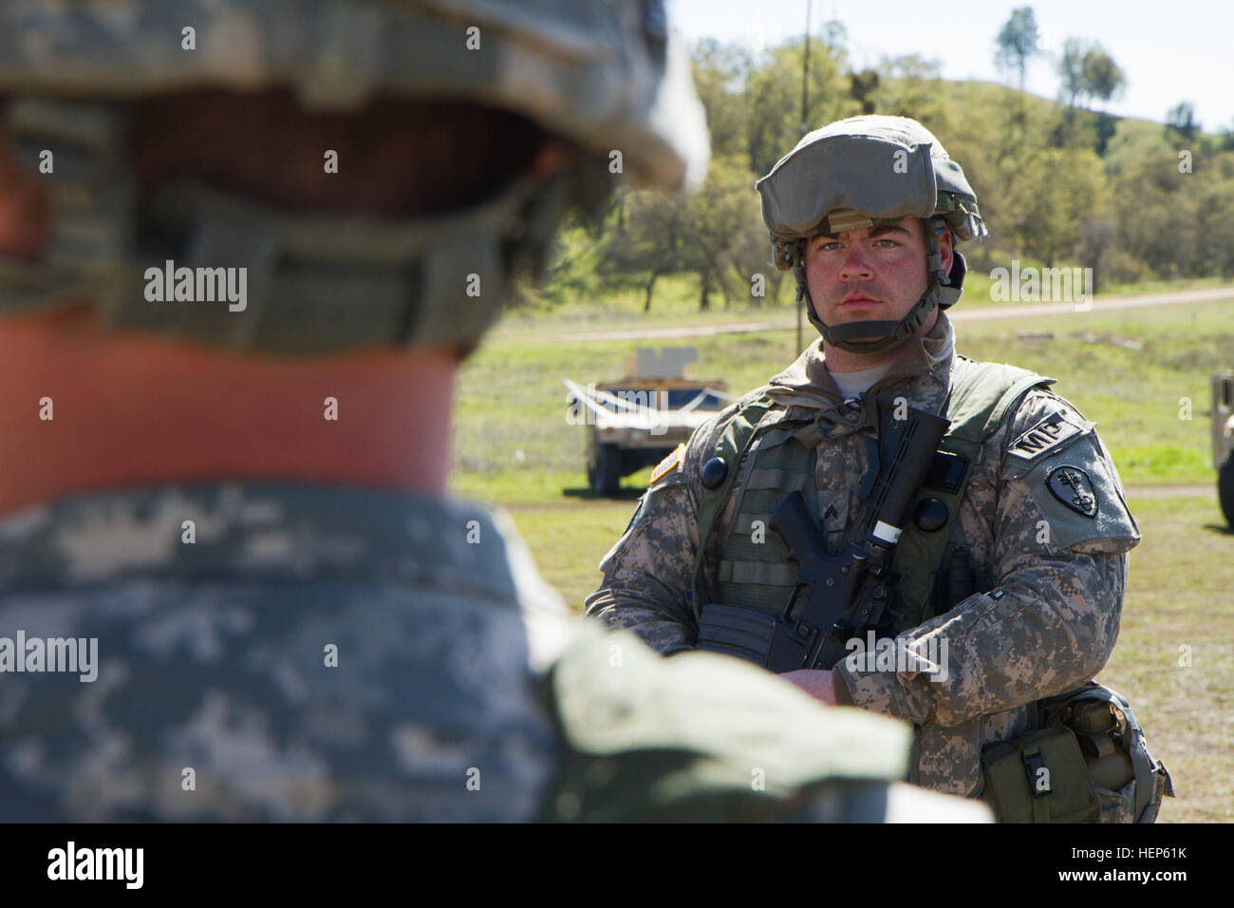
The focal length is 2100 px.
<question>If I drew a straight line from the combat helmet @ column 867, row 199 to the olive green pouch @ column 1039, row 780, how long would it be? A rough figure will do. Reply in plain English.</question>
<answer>About 0.7 m, straight-line.</answer>
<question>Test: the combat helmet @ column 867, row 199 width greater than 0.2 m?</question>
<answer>Yes.</answer>
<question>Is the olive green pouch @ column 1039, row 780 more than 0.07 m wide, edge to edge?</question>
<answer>Yes.</answer>
